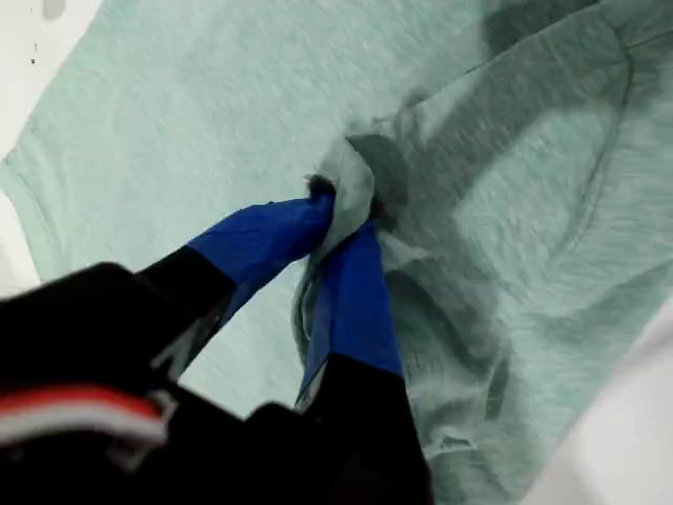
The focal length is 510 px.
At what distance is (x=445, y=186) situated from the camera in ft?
0.478

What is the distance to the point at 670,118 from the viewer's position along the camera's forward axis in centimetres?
12.5

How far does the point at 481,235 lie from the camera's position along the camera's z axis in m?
0.147
